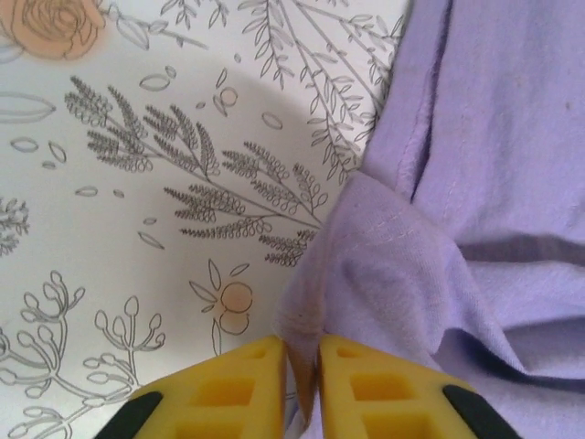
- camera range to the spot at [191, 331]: 0.115 metres
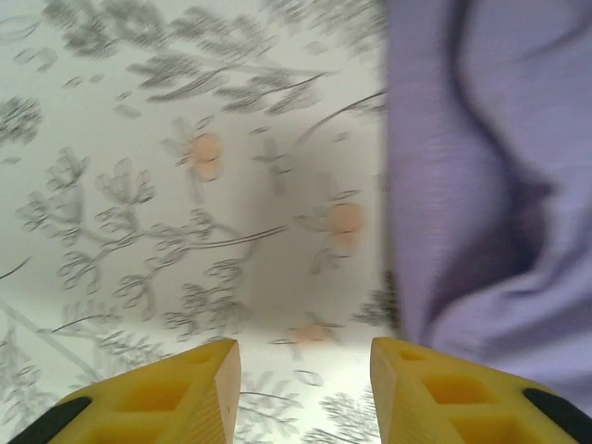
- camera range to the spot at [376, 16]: 0.130 metres
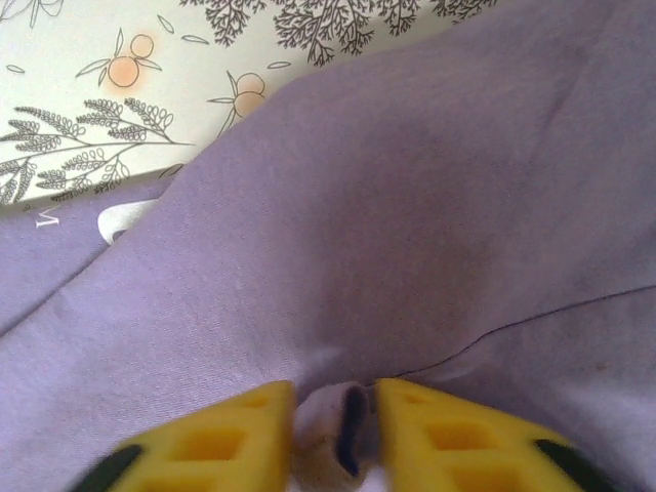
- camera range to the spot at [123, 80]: 0.140 metres
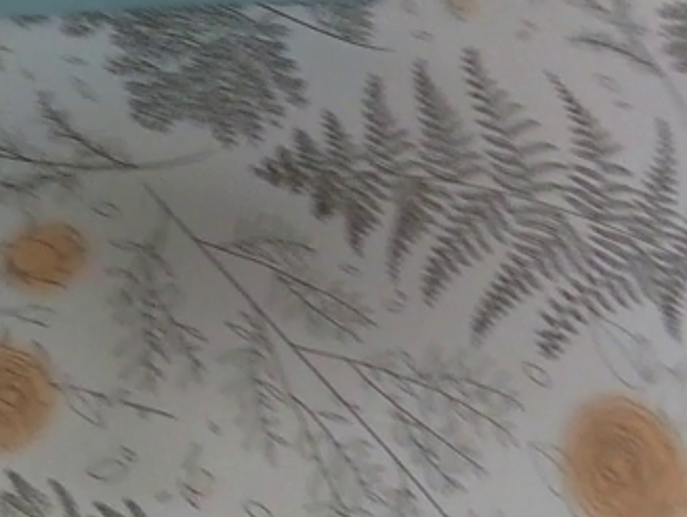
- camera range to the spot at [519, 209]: 0.261 metres
